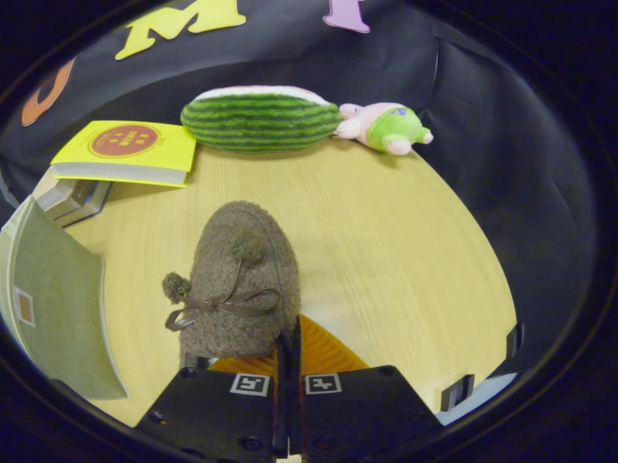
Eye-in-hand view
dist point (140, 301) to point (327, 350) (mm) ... 227
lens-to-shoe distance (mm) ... 114
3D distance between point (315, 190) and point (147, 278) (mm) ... 285
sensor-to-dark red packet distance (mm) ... no dark red packet in view
